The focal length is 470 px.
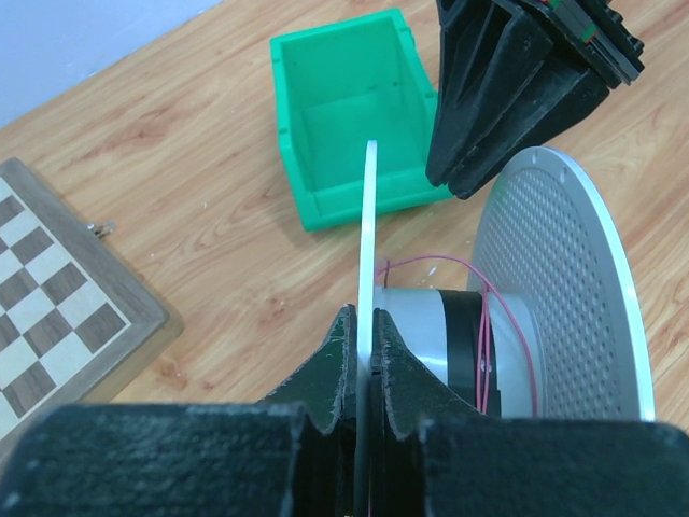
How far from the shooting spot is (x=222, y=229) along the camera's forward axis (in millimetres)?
417

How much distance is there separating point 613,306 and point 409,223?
0.905 feet

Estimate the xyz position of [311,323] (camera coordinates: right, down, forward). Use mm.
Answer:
(-24, 49, 352)

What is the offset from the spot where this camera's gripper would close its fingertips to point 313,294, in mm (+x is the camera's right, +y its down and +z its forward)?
(-30, 9, 216)

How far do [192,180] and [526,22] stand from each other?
0.353 m

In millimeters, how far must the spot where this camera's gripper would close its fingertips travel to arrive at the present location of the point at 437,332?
29

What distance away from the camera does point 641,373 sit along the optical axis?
0.099 m

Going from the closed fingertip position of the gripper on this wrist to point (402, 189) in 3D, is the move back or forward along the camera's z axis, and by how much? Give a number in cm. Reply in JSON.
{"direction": "forward", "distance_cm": 20.4}

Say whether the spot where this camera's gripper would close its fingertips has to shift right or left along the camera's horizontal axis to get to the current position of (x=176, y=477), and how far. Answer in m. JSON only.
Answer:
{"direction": "left", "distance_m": 0.018}

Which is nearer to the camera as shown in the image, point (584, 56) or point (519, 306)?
point (519, 306)

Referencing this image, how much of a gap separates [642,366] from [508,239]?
9.0cm

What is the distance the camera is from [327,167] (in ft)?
1.409

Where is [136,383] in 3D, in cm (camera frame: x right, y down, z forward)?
(-15.5, 9.4, 35.2)

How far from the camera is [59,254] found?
402 millimetres

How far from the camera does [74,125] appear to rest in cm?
53.8

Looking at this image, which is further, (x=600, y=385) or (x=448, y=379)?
(x=448, y=379)

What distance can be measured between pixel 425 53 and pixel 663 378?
1.261 ft

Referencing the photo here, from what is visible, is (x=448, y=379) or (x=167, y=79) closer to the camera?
(x=448, y=379)

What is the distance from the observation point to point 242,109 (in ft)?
1.641

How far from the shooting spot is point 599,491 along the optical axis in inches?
1.15

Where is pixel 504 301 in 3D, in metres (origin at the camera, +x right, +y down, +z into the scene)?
(0.058, 0.015, 0.166)

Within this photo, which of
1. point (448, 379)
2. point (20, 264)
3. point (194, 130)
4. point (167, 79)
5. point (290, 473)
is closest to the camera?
point (290, 473)

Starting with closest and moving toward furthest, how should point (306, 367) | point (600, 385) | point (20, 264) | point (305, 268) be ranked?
1. point (306, 367)
2. point (600, 385)
3. point (305, 268)
4. point (20, 264)

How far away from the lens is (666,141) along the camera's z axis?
14.93 inches

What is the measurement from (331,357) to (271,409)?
67mm

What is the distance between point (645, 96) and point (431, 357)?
0.398 metres

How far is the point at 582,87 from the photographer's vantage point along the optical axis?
19.9 cm
